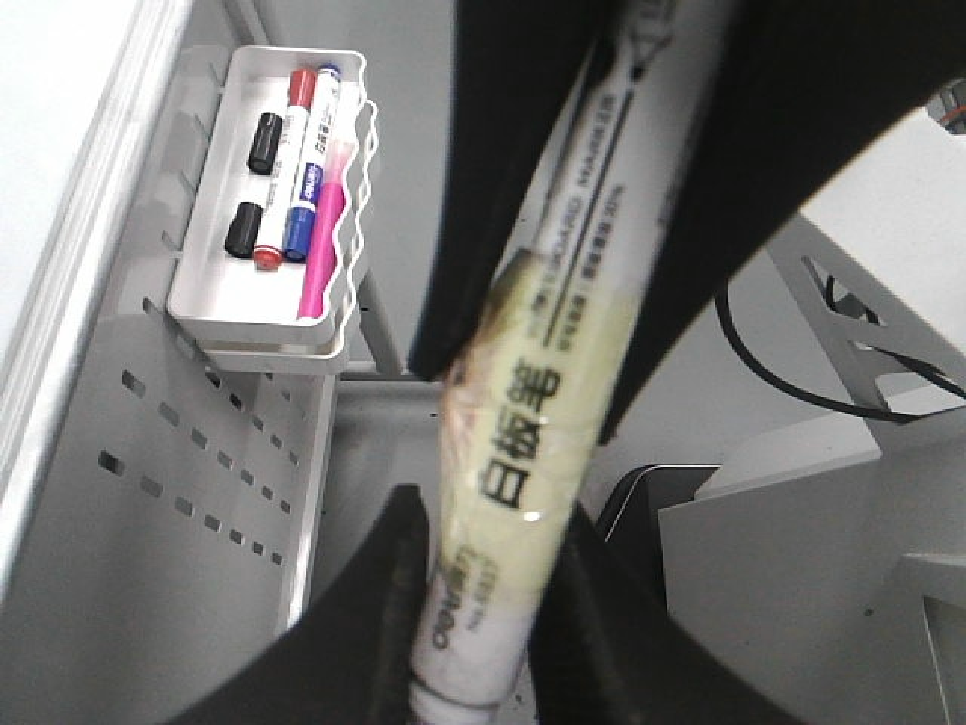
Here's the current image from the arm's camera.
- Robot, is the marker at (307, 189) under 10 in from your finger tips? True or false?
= False.
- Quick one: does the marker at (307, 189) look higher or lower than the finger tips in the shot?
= Higher.
